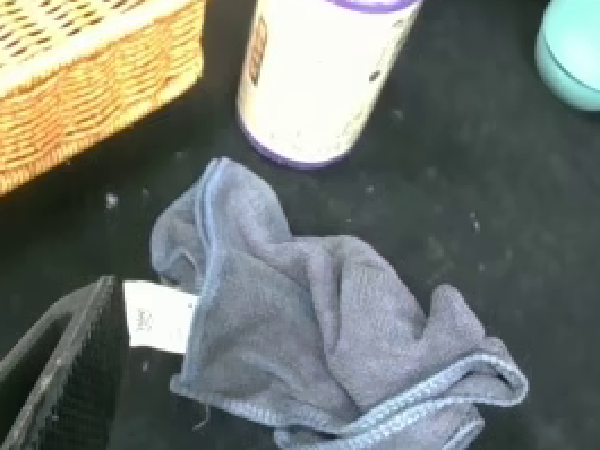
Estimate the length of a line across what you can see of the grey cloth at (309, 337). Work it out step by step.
True size ≈ 15.3 cm
Opposite edges: (153, 247), (476, 434)
Size in pixels = √((476 - 153)² + (434 - 247)²) = 373 px
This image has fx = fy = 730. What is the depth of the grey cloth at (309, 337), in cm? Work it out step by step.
Depth = focal length × true size / size in pixels = 730 × 15.3 / 373 = 29.9 cm
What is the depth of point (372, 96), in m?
0.330
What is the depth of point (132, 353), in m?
0.304
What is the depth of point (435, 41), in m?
0.414
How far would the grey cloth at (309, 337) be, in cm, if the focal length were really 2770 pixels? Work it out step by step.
Depth = focal length × true size / size in pixels = 2770 × 15.3 / 373 = 113.6 cm
